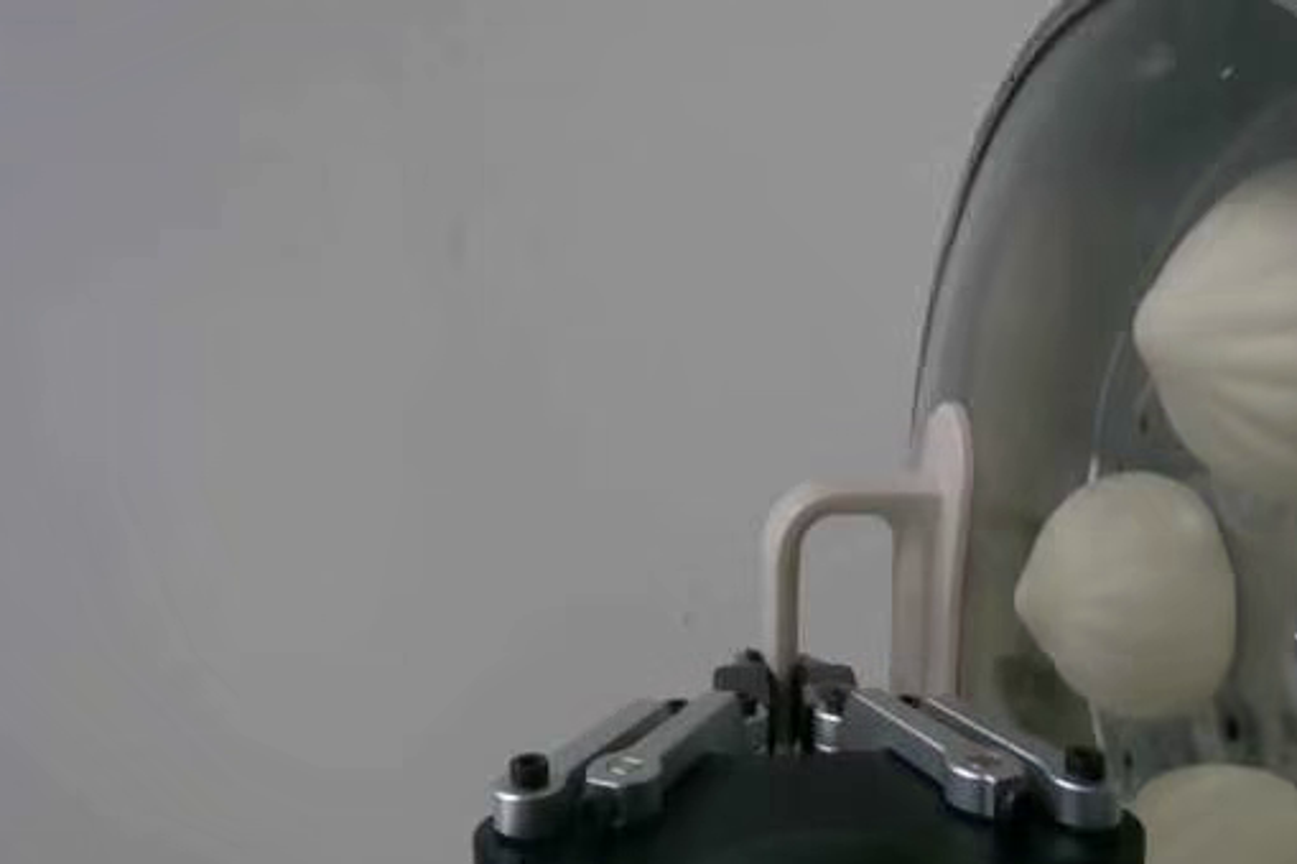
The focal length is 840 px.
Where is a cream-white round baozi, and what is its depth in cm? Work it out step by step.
Location: (1122, 600)
Edges: (1068, 500), (1211, 695)
Size in pixels = √((1211 − 1068)² + (695 − 500)²) = 242 px
Actual size ≈ 7.1 cm
Depth = focal length × actual size ÷ size in pixels = 840 × 7.1 ÷ 242 = 24.6 cm
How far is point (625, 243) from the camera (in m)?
0.486
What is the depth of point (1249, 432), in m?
0.177
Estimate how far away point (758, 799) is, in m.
0.158
